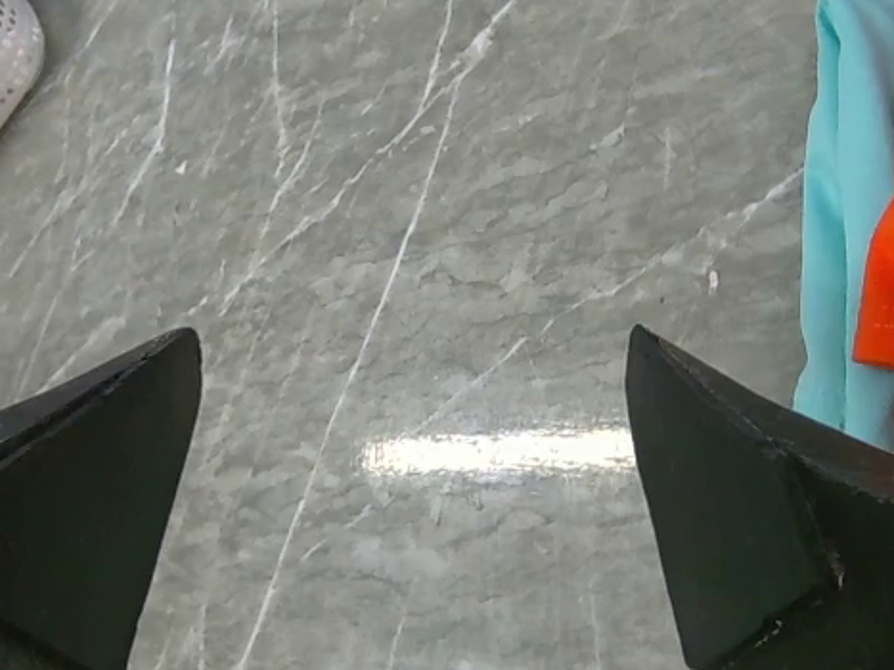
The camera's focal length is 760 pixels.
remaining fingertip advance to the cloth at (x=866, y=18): 6.4 in.
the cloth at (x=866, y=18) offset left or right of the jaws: 6.4 in right.
